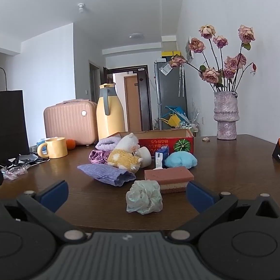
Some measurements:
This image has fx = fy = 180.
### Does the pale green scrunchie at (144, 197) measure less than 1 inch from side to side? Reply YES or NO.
NO.

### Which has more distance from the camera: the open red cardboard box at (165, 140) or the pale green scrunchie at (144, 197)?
The open red cardboard box.

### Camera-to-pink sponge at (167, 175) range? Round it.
Approximately 15 inches.

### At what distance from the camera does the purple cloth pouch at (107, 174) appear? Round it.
Approximately 17 inches.

